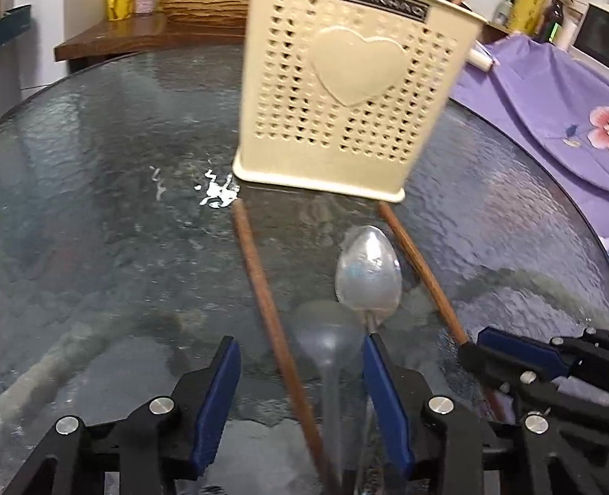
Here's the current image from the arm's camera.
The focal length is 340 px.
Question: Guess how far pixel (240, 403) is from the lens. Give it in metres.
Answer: 0.133 metres

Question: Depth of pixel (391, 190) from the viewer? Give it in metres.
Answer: 0.248 metres

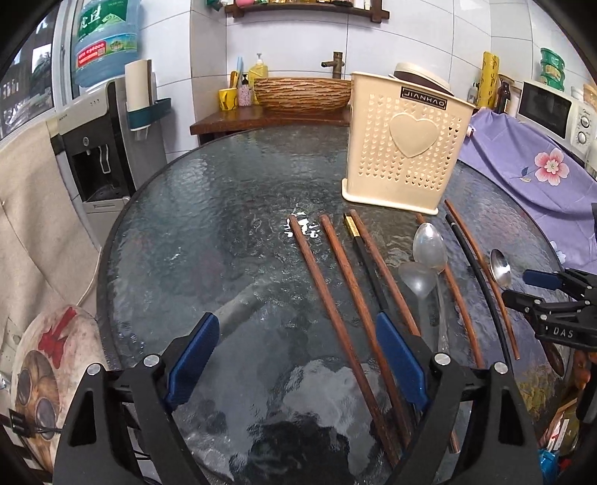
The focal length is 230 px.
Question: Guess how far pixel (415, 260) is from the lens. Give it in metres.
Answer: 0.201 metres

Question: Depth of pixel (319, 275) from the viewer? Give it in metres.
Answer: 0.185 metres

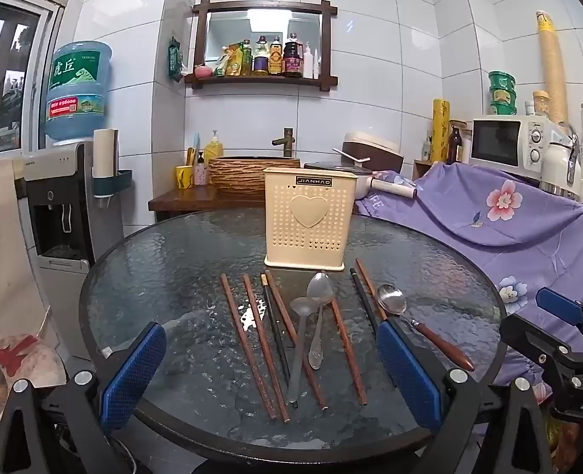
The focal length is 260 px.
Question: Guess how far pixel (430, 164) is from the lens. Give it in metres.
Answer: 1.221 metres

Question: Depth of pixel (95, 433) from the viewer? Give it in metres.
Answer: 0.038 metres

